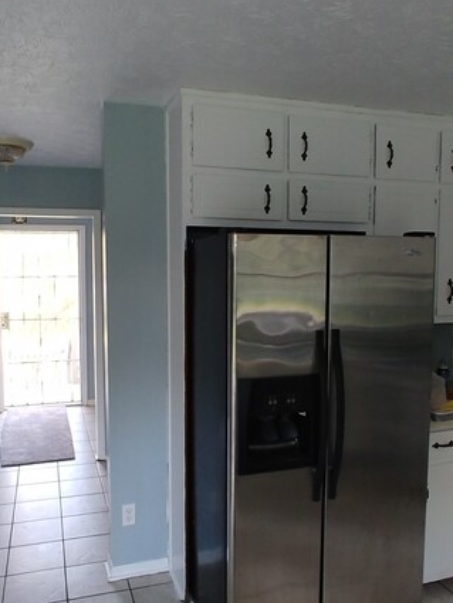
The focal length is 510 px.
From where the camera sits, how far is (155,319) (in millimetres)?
2643

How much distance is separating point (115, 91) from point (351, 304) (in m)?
1.41

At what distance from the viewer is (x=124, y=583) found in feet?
8.59

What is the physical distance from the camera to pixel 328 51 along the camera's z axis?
1947 mm

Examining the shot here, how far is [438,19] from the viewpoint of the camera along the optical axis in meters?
1.72

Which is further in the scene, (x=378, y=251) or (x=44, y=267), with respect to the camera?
(x=44, y=267)

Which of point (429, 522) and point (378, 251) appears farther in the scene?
point (429, 522)

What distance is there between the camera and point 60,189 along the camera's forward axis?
13.1 ft

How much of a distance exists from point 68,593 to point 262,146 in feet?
7.91

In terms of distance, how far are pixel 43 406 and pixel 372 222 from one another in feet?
15.4

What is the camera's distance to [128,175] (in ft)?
8.32

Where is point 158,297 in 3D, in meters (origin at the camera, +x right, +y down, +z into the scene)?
(-0.36, -0.02, 2.63)

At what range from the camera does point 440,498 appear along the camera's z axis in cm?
257

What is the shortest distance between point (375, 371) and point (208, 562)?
3.66 ft

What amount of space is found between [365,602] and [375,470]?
1.95 ft

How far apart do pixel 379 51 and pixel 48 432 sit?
443 centimetres

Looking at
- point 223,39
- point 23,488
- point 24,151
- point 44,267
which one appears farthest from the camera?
point 44,267

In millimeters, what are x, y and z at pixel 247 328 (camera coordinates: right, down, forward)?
(74, 106, 1927)

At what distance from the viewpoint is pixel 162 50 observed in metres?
1.90

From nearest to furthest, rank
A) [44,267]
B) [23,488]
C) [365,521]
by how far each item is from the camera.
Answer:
1. [365,521]
2. [23,488]
3. [44,267]

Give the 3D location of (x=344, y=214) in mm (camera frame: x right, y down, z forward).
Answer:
(578, -424, 2611)

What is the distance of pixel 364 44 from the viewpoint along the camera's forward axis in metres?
1.90

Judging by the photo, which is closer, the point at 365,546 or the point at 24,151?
the point at 365,546
